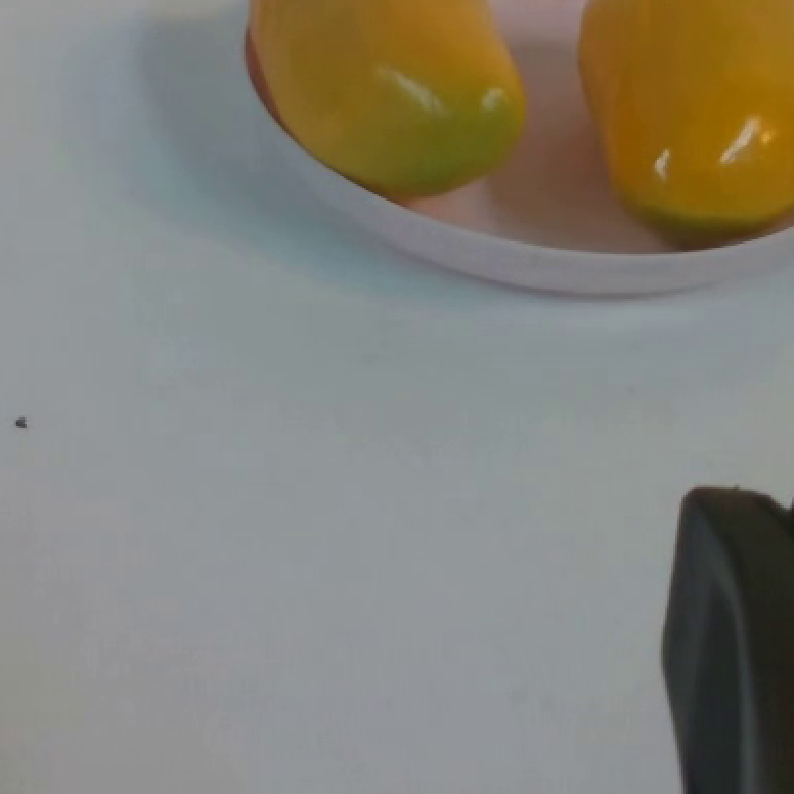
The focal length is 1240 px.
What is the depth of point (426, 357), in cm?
30.7
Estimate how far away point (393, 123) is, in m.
0.308
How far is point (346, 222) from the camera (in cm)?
34.5
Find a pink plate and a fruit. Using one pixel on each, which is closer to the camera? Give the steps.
Pink plate: pixel (543, 222), depth: about 34.8 cm
Fruit: pixel (387, 68), depth: about 30.8 cm
Compare the depths: 30.8 < 34.8
Closer to the camera: fruit
